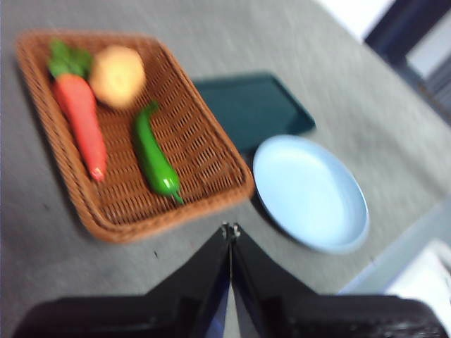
(1) To get the tool pointing straight at the round yellow-orange fruit, which way do I go and by how much in millimetres? Reply in plain English.
Solution: Just 137 mm left and 43 mm up.
(2) Please say distance from gripper finger tip until the brown wicker basket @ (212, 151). (in millimetres) Reply in plain English.
Solution: That's about 285 mm.
(3) gap between jaw tips and the long green pepper in millimetres? Reply in plain English.
Solution: 258 mm from the fingertips.
(4) By how much should the gripper move forward to bring its tips level with the round yellow-orange fruit in millimetres? Reply in plain English.
Solution: 291 mm more.
